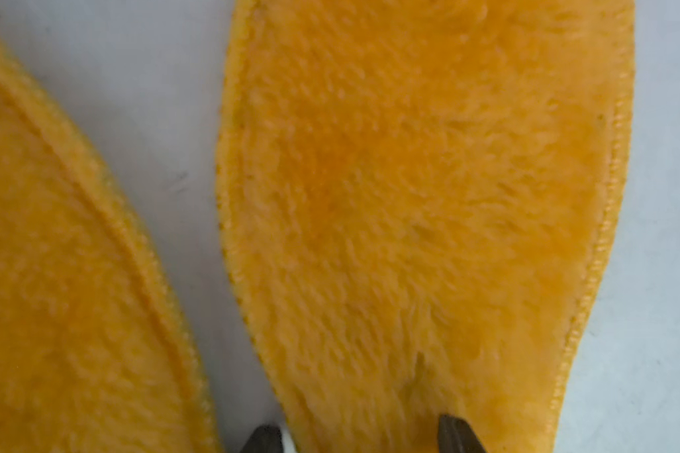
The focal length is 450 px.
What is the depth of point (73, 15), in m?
0.070
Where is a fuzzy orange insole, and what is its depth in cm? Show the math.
Pixel: (422, 150)
Endpoints: (218, 184), (622, 184)
Apparent span = 622 − 218 = 404 px
Actual span ≈ 8.3 cm
Depth = focal length × actual span ÷ apparent span = 450 × 8.3 ÷ 404 = 9.2 cm
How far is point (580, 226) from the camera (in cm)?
9.5
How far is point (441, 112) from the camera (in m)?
0.084
